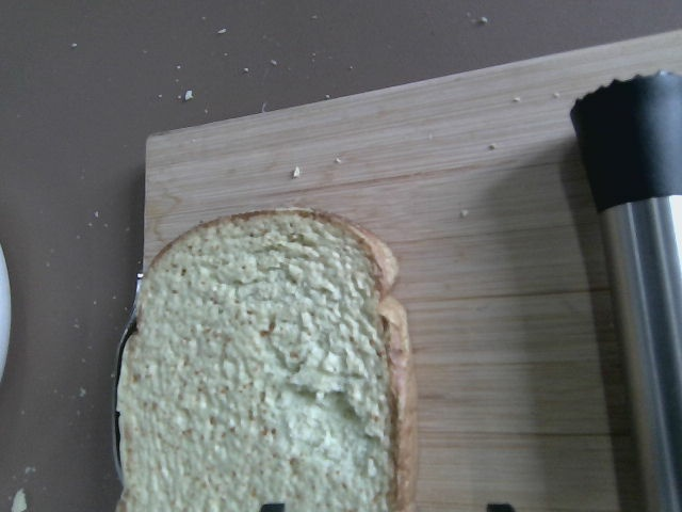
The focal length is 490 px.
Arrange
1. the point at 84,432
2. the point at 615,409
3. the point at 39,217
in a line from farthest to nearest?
the point at 39,217 > the point at 84,432 > the point at 615,409

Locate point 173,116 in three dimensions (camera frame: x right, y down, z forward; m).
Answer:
(-0.086, -0.070, 0.250)

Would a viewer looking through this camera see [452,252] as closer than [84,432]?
Yes

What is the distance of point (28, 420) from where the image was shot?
0.25 m

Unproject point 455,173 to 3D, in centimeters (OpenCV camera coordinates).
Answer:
(4.3, -3.1, 18.8)

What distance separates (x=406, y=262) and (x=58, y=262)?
0.611 feet

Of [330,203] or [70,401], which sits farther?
[70,401]

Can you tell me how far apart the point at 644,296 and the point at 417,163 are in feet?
0.30

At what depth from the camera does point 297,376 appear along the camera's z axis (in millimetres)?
171

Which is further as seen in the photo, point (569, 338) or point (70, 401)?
point (70, 401)

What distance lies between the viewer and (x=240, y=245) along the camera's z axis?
18.8 cm

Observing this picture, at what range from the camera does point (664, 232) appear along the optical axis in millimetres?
140

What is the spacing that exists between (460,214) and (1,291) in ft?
0.73

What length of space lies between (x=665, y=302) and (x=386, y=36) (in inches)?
6.04

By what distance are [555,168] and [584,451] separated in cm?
9.7

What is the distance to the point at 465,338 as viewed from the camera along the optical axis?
0.582 feet

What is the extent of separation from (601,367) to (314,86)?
0.16 m

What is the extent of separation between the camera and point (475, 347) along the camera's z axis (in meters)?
0.18

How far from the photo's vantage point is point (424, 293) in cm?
18.4

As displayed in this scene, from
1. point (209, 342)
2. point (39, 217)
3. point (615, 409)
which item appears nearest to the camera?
point (615, 409)

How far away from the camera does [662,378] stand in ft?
0.46

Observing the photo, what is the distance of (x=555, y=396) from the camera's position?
16.6 centimetres

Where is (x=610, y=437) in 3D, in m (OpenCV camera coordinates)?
(0.087, 0.060, 0.160)
